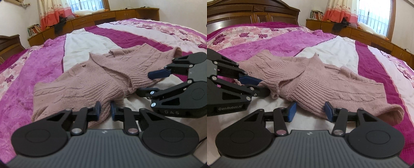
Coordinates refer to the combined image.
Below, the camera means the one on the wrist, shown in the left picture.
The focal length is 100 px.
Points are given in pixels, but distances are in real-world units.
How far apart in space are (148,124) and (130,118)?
1.8cm

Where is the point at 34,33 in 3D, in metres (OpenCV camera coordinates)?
(-1.811, -1.213, 1.760)

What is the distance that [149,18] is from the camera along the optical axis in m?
1.89

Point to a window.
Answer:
(85, 4)

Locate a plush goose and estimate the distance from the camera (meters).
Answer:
[89, 12], 2.023 meters

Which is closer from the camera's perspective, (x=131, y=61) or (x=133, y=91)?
(x=133, y=91)

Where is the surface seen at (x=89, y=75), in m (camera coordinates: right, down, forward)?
(-0.037, -0.010, 0.232)

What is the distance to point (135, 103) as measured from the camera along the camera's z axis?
0.532 ft

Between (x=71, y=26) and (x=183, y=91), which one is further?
(x=71, y=26)

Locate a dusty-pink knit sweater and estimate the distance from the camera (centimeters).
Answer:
(90, 80), 21.0 centimeters

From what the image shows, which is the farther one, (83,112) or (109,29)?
(109,29)

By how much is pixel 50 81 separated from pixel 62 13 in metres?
2.41

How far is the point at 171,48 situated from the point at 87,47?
1.399 ft

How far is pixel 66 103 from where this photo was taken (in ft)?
0.51

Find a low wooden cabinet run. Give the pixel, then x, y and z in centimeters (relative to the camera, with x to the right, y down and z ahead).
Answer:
(90, 21), at (-35.3, -141.1, 201.7)

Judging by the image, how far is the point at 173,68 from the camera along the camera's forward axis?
0.501 ft

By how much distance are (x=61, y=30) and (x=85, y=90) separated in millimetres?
2258

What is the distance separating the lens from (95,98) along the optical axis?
166 mm

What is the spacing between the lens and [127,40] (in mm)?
488

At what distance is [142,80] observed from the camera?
183 mm

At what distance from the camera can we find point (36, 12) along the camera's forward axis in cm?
160.5

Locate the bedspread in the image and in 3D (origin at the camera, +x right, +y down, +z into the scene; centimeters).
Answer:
[42,61], at (-38.9, -11.1, 50.5)
